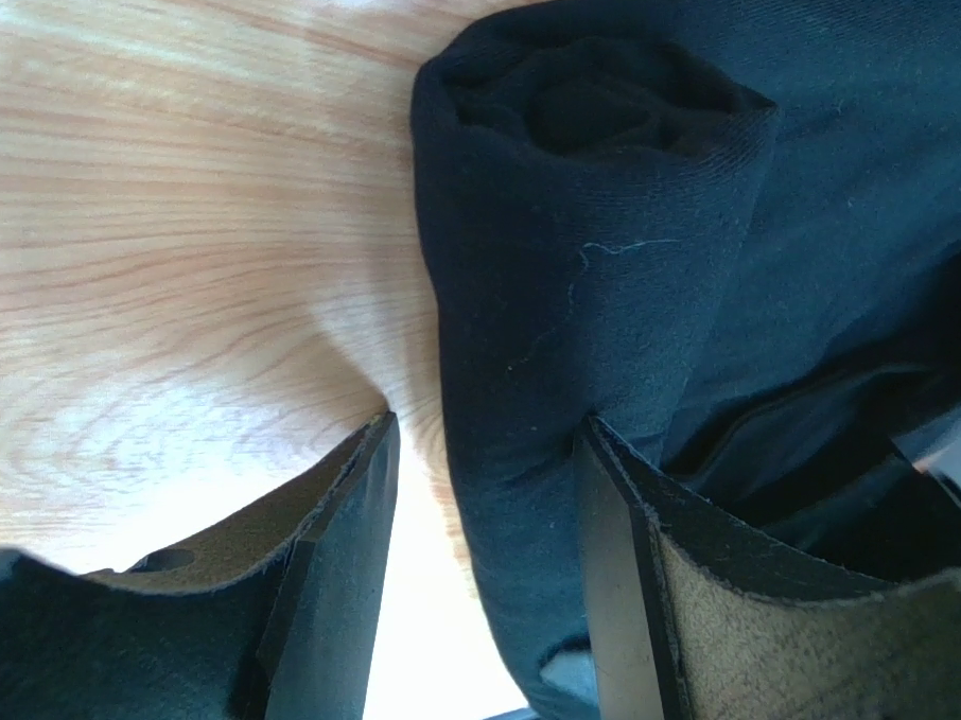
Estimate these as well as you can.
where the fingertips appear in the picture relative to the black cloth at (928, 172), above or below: below
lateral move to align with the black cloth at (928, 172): right 10.9 centimetres
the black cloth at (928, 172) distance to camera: 16.8 centimetres
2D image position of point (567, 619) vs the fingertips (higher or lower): lower
